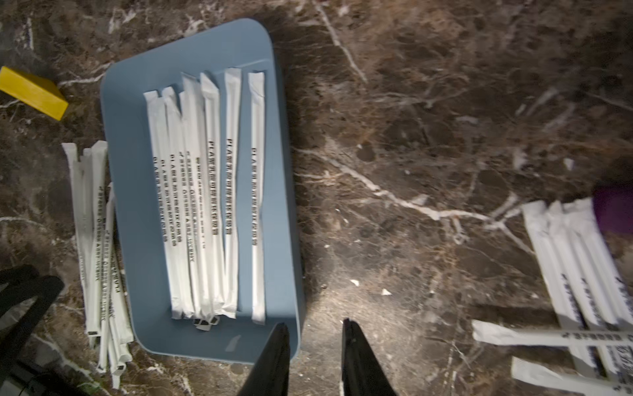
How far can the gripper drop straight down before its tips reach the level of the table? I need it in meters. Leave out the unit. 0.12
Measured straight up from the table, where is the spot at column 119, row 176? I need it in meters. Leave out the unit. 0.04
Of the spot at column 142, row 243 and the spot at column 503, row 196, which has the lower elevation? spot at column 503, row 196
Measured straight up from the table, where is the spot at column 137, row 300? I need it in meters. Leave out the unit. 0.04
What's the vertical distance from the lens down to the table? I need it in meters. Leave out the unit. 0.21
